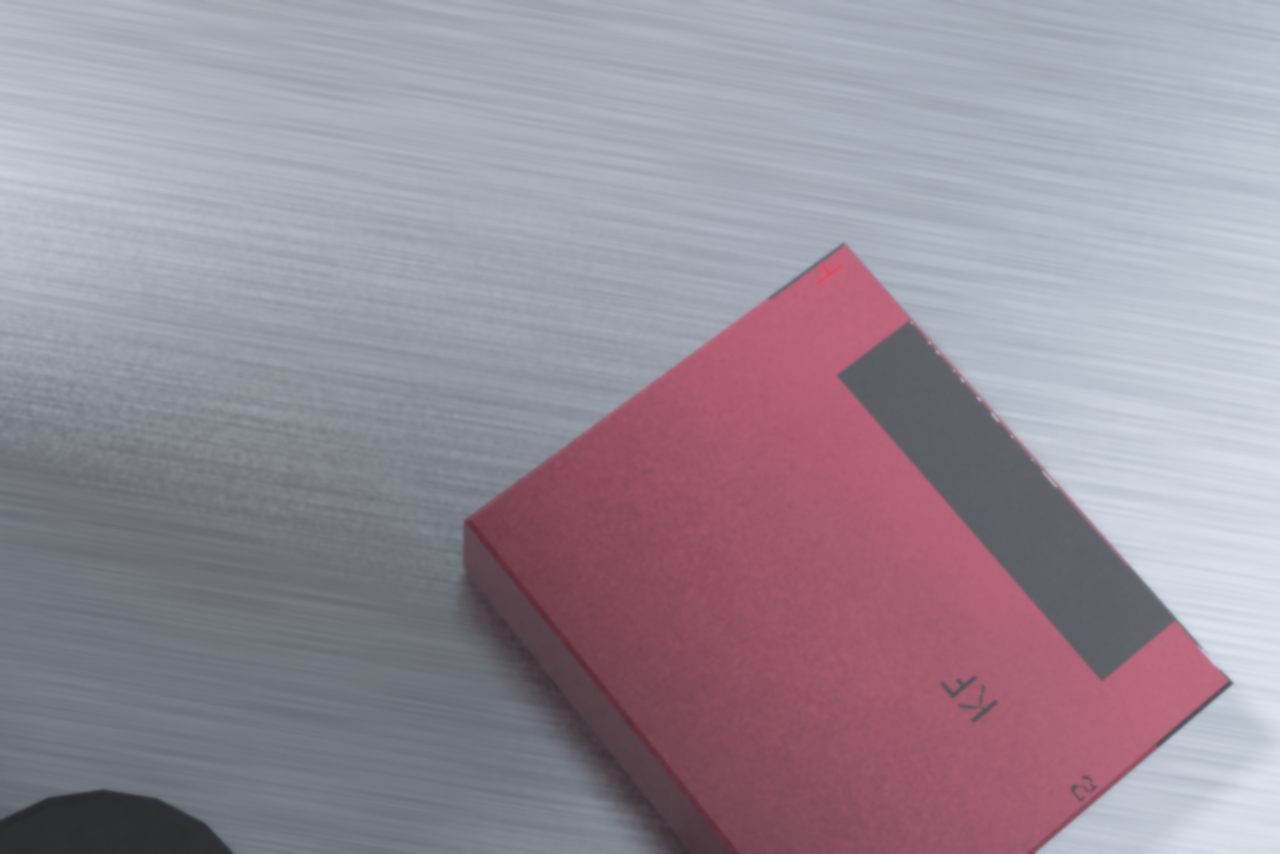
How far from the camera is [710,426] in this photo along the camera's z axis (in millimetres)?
333

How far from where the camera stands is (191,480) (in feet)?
1.16

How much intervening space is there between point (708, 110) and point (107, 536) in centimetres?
12.2

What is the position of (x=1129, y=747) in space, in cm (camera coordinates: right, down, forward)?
(7.0, 4.6, 32.2)

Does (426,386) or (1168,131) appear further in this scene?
(1168,131)

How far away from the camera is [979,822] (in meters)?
0.32

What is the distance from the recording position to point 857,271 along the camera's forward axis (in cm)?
34.4

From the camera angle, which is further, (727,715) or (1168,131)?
(1168,131)

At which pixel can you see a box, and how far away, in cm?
(836, 596), 32.6 cm

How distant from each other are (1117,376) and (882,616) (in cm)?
7.2

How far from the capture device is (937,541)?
1.083ft

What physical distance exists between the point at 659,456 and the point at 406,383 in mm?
51

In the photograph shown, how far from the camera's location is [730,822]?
1.030 feet

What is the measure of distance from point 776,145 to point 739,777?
4.57 inches

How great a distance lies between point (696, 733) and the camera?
31.8cm

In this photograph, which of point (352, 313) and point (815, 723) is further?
point (352, 313)

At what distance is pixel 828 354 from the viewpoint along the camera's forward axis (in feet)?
1.11

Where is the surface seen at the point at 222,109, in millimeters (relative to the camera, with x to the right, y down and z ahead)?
(-69, -53, 374)
